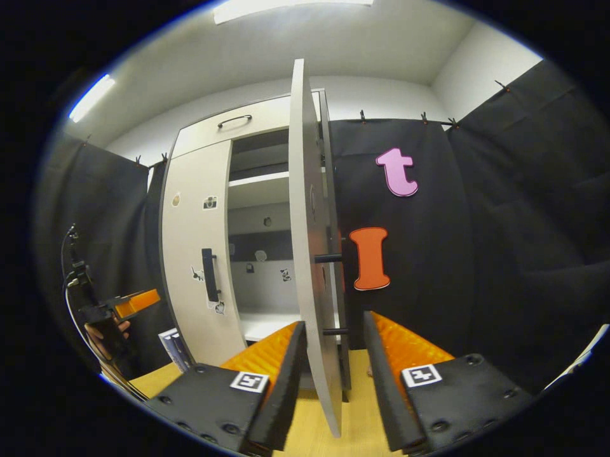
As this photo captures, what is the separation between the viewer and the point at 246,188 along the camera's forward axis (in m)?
0.543

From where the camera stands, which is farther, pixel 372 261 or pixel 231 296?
pixel 372 261

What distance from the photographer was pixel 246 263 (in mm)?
816

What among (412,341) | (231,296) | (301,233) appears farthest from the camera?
(231,296)

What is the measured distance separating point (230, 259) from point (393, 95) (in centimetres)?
233.1

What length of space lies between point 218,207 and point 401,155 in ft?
2.988

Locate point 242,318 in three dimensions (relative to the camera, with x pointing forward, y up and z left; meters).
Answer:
(0.635, -0.356, 0.233)

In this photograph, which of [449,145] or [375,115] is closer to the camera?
[449,145]

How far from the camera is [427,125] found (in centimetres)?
89.8

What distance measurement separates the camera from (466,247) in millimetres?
740

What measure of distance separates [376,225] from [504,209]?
2.071 feet

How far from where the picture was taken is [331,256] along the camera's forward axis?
0.215m

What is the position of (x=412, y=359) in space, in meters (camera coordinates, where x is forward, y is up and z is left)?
(0.069, -0.073, -0.050)

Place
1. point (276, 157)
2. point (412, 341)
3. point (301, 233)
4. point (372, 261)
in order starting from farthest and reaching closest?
point (372, 261)
point (276, 157)
point (301, 233)
point (412, 341)

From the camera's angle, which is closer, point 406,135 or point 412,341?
point 412,341

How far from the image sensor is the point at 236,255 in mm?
828

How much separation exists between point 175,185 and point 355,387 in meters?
1.037

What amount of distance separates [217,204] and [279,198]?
0.856 ft

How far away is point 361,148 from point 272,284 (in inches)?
34.17

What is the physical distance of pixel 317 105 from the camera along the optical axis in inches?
19.31

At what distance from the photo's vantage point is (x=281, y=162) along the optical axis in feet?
2.509

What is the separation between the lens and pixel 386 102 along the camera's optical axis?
1614 mm

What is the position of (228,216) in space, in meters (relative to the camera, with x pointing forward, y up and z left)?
(0.850, 0.059, 0.338)
